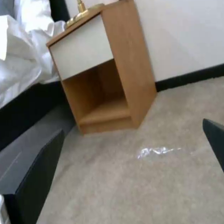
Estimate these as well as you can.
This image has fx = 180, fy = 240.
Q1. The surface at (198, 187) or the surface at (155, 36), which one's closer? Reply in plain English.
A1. Of the two, the surface at (155, 36) and the surface at (198, 187), the one nearest the camera is the surface at (198, 187).

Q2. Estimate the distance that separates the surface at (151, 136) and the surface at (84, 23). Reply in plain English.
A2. The vector from the surface at (151, 136) to the surface at (84, 23) has a length of 456 mm.

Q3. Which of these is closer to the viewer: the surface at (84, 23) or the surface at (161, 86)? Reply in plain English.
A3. Out of the surface at (84, 23) and the surface at (161, 86), closest to the camera is the surface at (84, 23).

